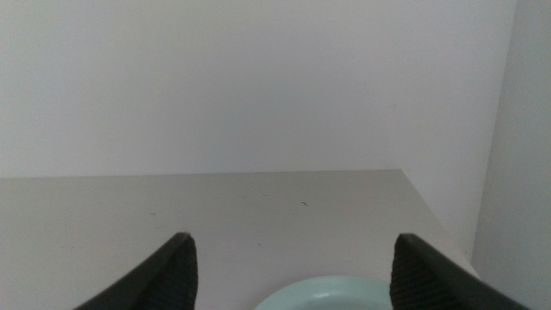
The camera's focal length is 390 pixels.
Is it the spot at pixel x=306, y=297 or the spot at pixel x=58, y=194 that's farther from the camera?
That would be the spot at pixel x=58, y=194.
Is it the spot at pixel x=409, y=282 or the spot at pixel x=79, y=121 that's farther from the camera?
That would be the spot at pixel x=79, y=121.
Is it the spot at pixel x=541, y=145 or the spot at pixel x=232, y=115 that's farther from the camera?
That would be the spot at pixel x=232, y=115.
